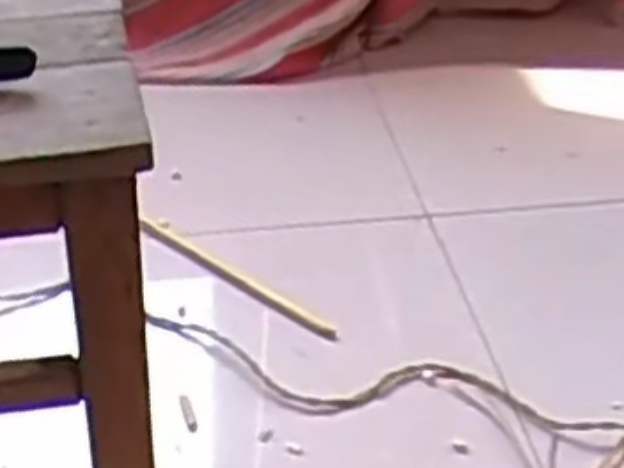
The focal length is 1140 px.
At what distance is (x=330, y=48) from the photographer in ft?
5.678

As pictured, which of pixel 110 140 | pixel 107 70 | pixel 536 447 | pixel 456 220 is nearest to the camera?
pixel 110 140

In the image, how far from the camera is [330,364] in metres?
1.137

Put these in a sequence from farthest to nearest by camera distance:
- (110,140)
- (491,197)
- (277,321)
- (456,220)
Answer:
(491,197)
(456,220)
(277,321)
(110,140)

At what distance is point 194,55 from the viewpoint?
177.1cm

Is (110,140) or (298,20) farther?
(298,20)

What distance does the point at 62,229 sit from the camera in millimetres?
636

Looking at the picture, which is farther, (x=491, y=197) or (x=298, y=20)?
(x=298, y=20)

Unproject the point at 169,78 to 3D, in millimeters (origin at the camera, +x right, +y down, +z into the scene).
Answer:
(-217, -236, 1727)

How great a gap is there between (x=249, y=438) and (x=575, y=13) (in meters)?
0.966

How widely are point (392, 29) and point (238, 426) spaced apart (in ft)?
2.770

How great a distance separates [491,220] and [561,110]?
9.54 inches

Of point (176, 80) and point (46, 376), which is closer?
point (46, 376)

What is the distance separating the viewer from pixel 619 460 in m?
1.043

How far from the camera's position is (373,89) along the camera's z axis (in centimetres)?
160.7

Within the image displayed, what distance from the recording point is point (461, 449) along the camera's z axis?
1.047 metres

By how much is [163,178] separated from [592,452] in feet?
2.100

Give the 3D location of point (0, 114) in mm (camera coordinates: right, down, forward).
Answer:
(-173, -67, 624)

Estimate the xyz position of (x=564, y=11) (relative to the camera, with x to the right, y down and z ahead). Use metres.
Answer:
(0.359, -0.318, 1.682)

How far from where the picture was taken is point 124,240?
0.638m

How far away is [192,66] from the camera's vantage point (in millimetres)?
1764

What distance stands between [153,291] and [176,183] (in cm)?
30.5

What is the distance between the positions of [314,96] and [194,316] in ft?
1.761
